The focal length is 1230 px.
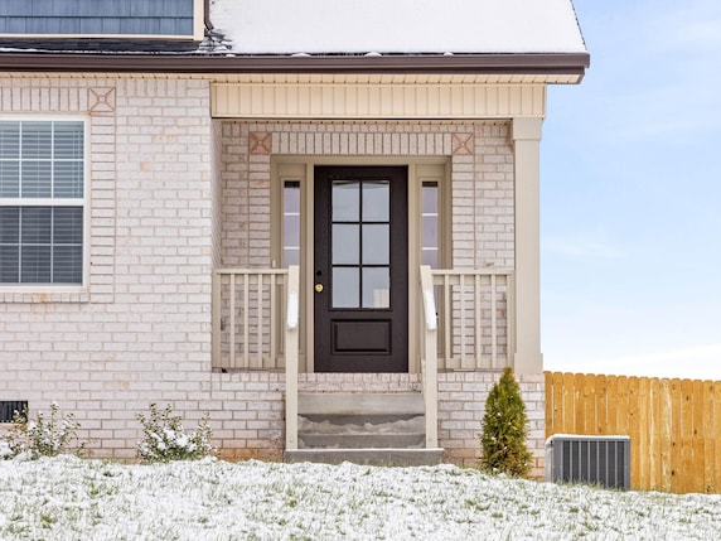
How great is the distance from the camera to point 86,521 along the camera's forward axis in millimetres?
8715

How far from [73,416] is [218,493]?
3.66 metres

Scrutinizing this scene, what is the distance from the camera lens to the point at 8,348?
12.8 meters

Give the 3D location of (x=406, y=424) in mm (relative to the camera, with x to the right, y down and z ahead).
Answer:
(472, 1578, 12577)

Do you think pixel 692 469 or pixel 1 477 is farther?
pixel 692 469

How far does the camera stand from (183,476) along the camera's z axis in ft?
33.4

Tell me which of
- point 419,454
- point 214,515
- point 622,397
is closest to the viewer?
point 214,515

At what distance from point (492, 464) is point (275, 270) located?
3110 millimetres

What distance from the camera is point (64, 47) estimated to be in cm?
1283

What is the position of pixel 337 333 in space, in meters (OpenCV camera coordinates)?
(-0.28, 0.76, 14.83)

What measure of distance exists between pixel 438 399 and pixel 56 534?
541 centimetres

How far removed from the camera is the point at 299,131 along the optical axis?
14619 millimetres

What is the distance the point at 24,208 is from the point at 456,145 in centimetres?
503

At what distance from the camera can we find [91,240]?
1285cm

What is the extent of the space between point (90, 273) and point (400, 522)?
5.26 meters

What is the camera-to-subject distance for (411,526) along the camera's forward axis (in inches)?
353

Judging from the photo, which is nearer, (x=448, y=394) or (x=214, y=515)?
(x=214, y=515)

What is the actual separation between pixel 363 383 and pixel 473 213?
104 inches

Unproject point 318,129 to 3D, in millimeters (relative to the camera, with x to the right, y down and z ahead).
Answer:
(-504, -1684, 14626)

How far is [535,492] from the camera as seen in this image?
34.2 feet

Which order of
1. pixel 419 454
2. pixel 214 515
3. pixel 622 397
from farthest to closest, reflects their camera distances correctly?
pixel 622 397
pixel 419 454
pixel 214 515

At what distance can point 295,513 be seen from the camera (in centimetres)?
905

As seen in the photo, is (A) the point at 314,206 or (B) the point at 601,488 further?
(A) the point at 314,206
